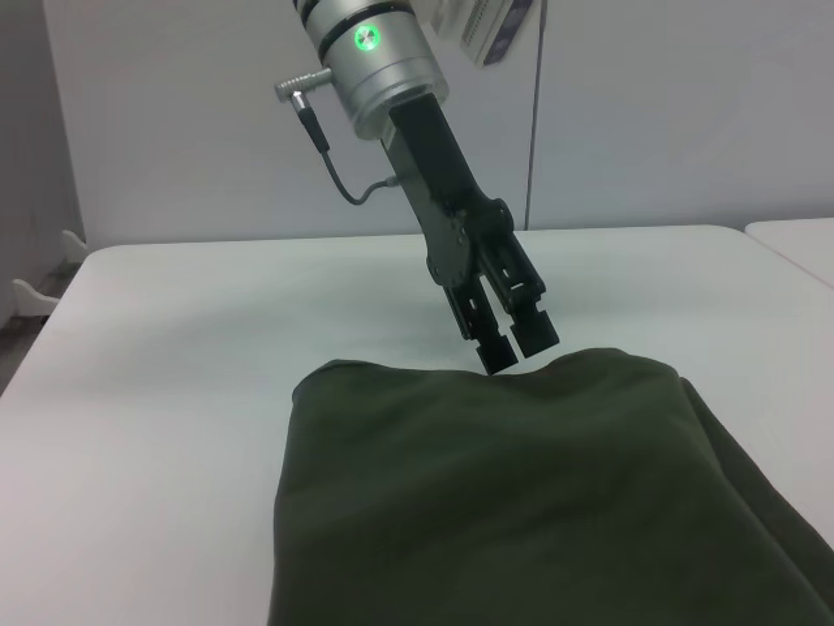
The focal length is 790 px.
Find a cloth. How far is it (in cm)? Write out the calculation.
Location: (575, 492)
Opposite edges: (279, 487), (773, 487)
Span in the image = 773 − 279 = 494 px
Actual span ≈ 23.7 cm
Depth = focal length × actual span / span in the image = 790 × 23.7 / 494 = 37.9 cm
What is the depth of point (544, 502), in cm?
36.2
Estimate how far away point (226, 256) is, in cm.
69.2
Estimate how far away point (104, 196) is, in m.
0.702
